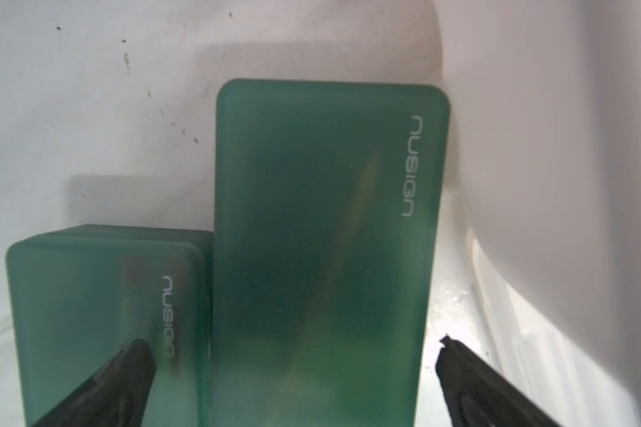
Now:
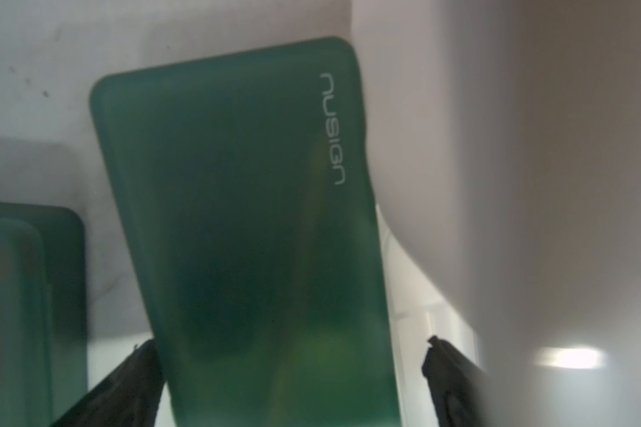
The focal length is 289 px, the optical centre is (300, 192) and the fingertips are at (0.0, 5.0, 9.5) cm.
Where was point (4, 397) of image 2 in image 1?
[181, 387]
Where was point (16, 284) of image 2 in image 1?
[192, 294]
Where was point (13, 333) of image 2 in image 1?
[190, 334]
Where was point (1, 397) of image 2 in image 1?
[179, 387]
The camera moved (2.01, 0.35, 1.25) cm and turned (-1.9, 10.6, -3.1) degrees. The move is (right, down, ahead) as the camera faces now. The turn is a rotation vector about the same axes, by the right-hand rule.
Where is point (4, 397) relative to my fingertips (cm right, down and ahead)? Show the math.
In image 1: (181, 387)
Lens distortion: small
Corrected for the turn = (181, 387) rotated by (1.9, -10.6, 3.1) degrees = (105, 384)
Parallax in x = 105 - 4 = 101 px
Pixels from centre = 105 - 300 = -195 px
Depth = (focal length * move right - pixels from centre * move ahead) / parallax = (289 * 2.01 - (-195) * 1.25) / 101 = (580.89 - (-243.75)) / 101 = 824.64 / 101 = 8.2 cm
Right of the camera: about -8.4 cm
Down from the camera: about 5.4 cm
Offset = (right, down, depth) - fingertips = (-8.4, 5.4, 8.2) - (0.0, 5.0, 9.5) = (-8.4, 0.4, -1.3) cm
Between the fingers? no
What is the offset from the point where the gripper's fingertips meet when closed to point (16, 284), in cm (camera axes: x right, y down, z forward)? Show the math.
In image 1: (192, 294)
Lens distortion: small
Corrected for the turn = (192, 294) rotated by (1.9, -10.6, 3.1) degrees = (122, 284)
Parallax in x = 122 - 16 = 106 px
Pixels from centre = 122 - 300 = -178 px
Depth = (focal length * move right - pixels from centre * move ahead) / parallax = (289 * 2.01 - (-178) * 1.25) / 106 = (580.89 - (-222.5)) / 106 = 803.39 / 106 = 7.6 cm
Right of the camera: about -7.5 cm
Down from the camera: about 2.2 cm
Offset = (right, down, depth) - fingertips = (-7.5, 2.2, 7.6) - (0.0, 5.0, 9.5) = (-7.5, -2.8, -1.9) cm
Between the fingers? no
